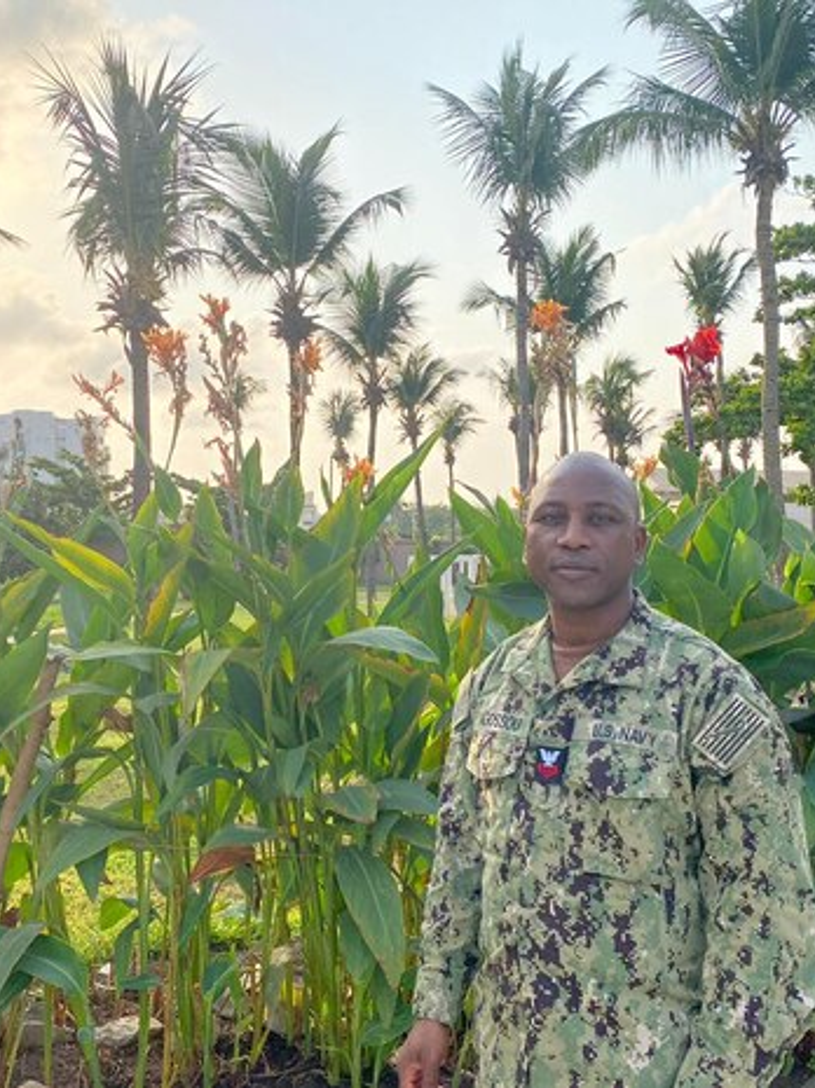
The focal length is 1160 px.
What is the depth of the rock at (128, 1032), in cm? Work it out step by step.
Opposite edges: (95, 1042), (161, 1022)
Actual span: about 15.1 cm
Apparent span = sqrt((161 - 95)^2 + (1042 - 1022)^2) = 69 px
Depth = focal length * actual span / apparent span = 1160 * 15.1 / 69 = 253.9 cm
